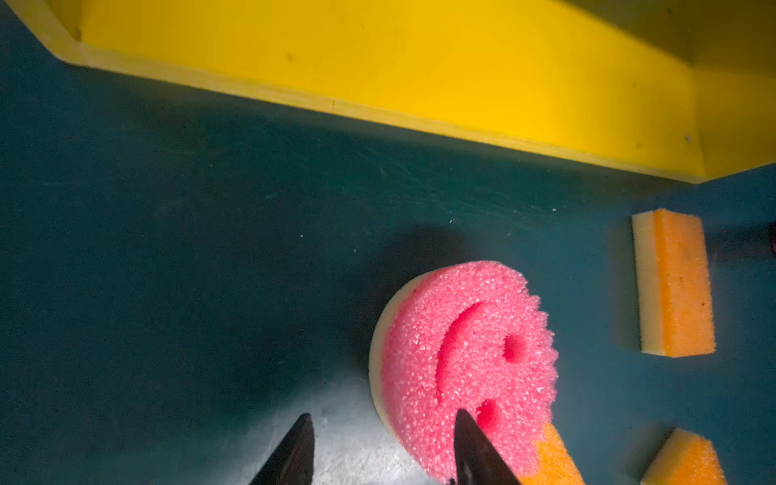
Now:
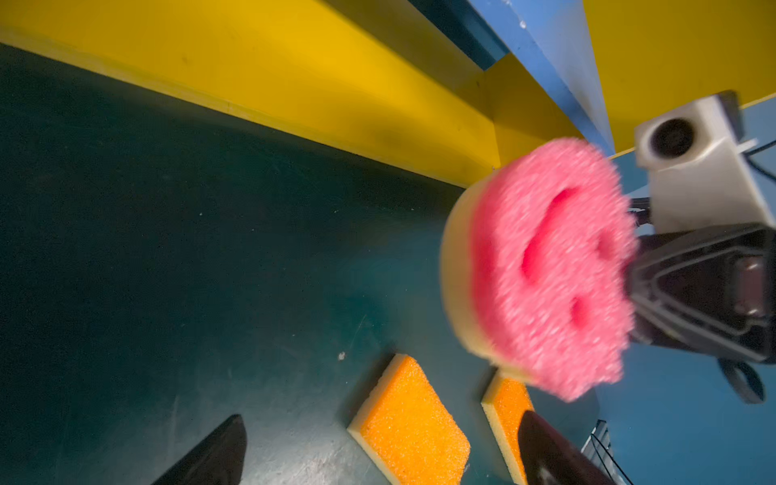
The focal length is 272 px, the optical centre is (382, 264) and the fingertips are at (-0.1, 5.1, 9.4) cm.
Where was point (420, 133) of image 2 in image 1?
[574, 100]
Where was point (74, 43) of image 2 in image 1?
[185, 61]
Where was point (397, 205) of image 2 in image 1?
[532, 205]
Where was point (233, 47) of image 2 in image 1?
[342, 31]
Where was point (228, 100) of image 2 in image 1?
[333, 97]
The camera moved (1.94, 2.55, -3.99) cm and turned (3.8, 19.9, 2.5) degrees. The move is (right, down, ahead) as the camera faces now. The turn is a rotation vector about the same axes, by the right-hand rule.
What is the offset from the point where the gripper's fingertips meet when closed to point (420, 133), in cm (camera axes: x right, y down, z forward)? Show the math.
Same point in image 1: (574, 100)
Lens distortion: small
Corrected for the turn = (574, 100) rotated by (-3.8, -19.9, -2.5) degrees = (447, 141)
Parallax in x = 447 - 420 = 27 px
Pixels from centre = 447 - 382 = 65 px
Depth = (focal length · move right - pixels from centre · move ahead) / parallax = (272 · 1.94 - 65 · (-3.99)) / 27 = (527.68 - (-259.35)) / 27 = 787.03 / 27 = 29.1 cm
Right of the camera ≈ 4.1 cm
Down from the camera ≈ -13.1 cm
From the fingertips = (right, down, depth) - fingertips = (4.1, -13.1, 29.1) - (-0.1, 5.1, 9.4) = (4.2, -18.2, 19.7) cm
Between the fingers? no
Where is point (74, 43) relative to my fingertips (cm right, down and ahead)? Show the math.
Same point in image 1: (185, 61)
Lens distortion: small
Corrected for the turn = (185, 61) rotated by (-3.8, -19.9, -2.5) degrees = (-11, 23)
Parallax in x = -11 - 74 = -85 px
Pixels from centre = -11 - 382 = -393 px
Depth = (focal length · move right - pixels from centre · move ahead) / parallax = (272 · 1.94 - (-393) · (-3.99)) / (-85) = (527.68 - 1568.07) / (-85) = -1040.39 / (-85) = 12.2 cm
Right of the camera ≈ -13.7 cm
Down from the camera ≈ -9.3 cm
From the fingertips = (right, down, depth) - fingertips = (-13.7, -9.3, 12.2) - (-0.1, 5.1, 9.4) = (-13.6, -14.4, 2.8) cm
Between the fingers? no
